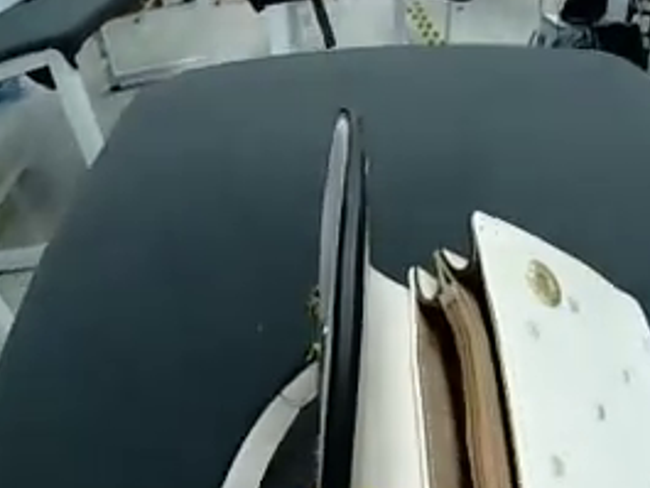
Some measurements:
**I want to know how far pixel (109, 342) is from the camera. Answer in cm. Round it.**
33

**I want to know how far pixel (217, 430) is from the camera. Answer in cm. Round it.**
27

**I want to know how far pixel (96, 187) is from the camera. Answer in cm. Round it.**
48

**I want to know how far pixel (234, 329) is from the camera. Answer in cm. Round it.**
32

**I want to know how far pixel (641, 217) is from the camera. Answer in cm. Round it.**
37

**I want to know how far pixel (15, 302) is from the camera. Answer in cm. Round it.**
151

